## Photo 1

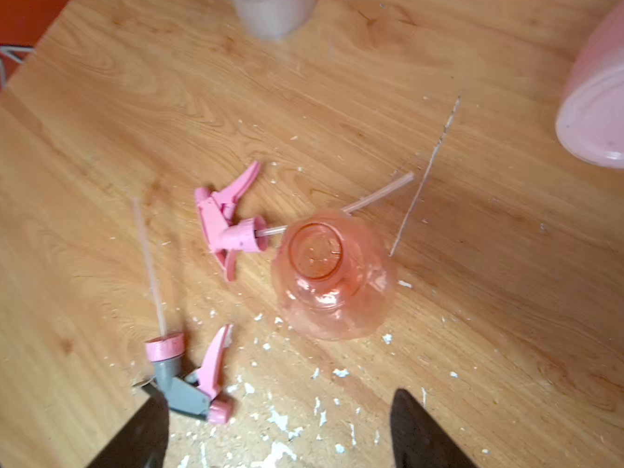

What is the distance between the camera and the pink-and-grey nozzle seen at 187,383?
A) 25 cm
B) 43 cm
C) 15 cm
A)
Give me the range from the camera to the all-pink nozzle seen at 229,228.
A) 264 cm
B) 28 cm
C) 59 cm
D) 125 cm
B)
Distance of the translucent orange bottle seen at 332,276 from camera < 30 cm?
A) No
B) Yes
B)
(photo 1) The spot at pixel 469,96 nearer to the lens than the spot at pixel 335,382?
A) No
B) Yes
A)
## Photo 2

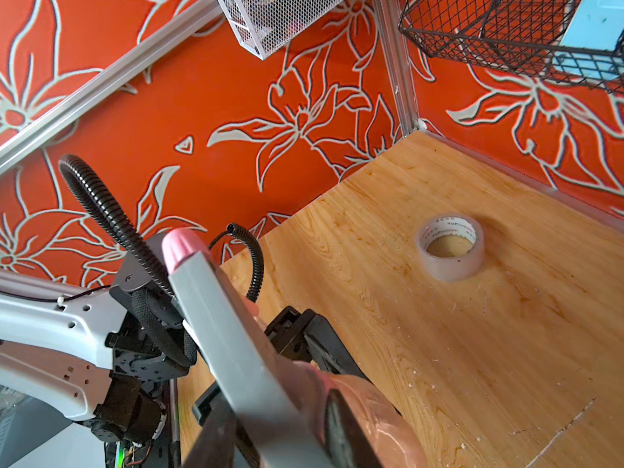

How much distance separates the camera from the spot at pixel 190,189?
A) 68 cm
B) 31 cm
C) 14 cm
A)
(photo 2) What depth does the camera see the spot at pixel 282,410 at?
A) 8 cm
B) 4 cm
A)
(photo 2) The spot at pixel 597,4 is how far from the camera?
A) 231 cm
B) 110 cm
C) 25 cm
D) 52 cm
C)
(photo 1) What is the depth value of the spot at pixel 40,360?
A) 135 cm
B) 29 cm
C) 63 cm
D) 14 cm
B)
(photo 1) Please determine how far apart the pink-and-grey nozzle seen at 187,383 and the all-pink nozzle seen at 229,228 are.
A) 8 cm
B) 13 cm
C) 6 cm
B)
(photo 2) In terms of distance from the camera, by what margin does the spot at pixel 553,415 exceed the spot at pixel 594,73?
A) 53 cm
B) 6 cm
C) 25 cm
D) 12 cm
D)
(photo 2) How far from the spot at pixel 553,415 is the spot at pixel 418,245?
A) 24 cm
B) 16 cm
A)
